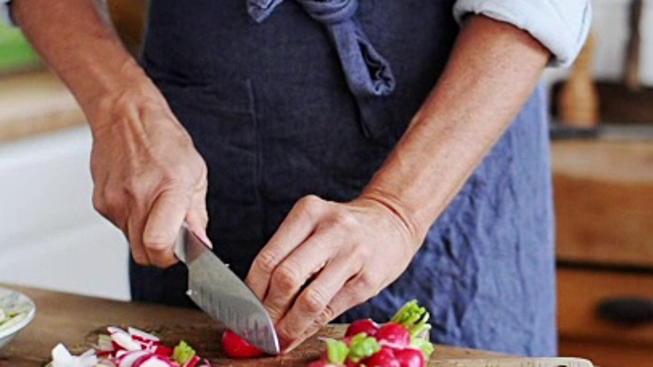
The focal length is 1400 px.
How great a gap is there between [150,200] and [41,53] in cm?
32

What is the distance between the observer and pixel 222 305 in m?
1.11

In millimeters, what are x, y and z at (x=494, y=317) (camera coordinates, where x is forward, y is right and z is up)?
(1387, 167, -134)

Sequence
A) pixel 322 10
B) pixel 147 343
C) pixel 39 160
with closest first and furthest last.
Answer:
pixel 147 343 < pixel 322 10 < pixel 39 160

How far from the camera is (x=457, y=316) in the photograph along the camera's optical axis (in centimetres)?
137

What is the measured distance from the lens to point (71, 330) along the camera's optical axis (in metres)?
1.29

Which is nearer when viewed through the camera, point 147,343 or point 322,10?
point 147,343

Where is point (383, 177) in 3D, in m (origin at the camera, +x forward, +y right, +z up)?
(1.17, 0.05, 0.00)

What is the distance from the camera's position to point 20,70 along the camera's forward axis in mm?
3086

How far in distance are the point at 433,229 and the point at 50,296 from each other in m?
0.39

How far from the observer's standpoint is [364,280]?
1100 millimetres

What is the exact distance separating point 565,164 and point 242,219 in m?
1.08

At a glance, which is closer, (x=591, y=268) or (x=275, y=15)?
(x=275, y=15)

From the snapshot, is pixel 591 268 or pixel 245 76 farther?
pixel 591 268

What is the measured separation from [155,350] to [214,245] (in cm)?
35

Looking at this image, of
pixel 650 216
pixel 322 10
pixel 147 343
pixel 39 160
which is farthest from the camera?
pixel 39 160

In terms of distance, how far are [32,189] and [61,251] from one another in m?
0.17

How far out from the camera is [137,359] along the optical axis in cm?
102

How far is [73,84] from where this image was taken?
1.36m

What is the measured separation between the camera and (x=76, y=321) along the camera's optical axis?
51.9 inches

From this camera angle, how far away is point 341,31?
133cm

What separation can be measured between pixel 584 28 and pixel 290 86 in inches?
11.3

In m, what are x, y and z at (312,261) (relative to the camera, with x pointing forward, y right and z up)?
(1.06, -0.01, -0.06)
